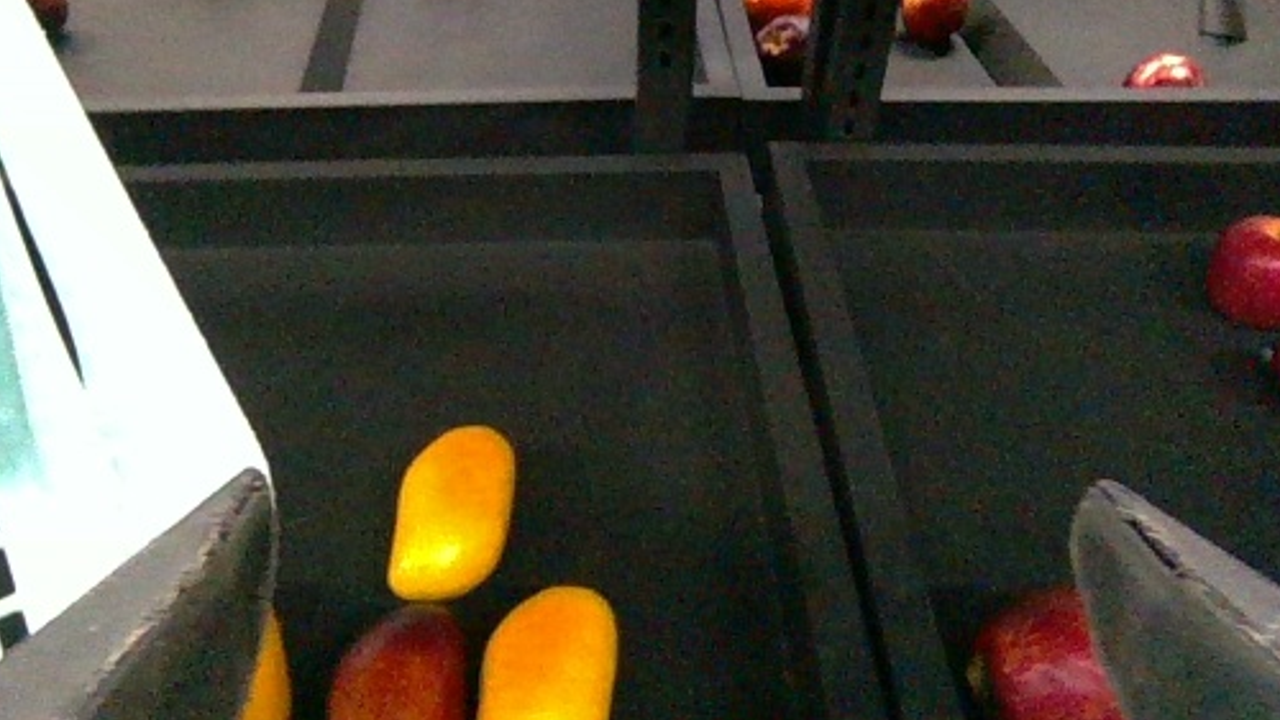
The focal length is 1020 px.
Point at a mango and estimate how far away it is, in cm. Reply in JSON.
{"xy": [398, 700], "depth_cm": 48.3}
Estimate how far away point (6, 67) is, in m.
0.262
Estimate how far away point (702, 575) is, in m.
0.593
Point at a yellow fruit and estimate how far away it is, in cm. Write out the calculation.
Position in the image: (551, 654)
Edge pixels: (480, 694), (607, 713)
Apparent size = sqrt((607 - 480)**2 + (713 - 694)**2) = 128 px
True size ~ 6.2 cm
Depth = focal length * true size / apparent size = 1020 * 6.2 / 128 = 49.4 cm
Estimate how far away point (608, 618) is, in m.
0.533
